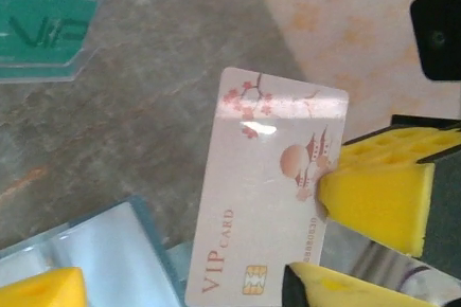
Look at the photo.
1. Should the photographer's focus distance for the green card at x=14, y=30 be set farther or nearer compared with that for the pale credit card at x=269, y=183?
farther
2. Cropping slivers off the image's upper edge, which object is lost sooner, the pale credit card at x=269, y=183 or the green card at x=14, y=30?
the green card
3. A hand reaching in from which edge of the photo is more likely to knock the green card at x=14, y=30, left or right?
left
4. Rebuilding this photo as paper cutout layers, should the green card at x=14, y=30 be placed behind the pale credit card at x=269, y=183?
yes
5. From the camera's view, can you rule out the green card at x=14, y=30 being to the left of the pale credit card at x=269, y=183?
no
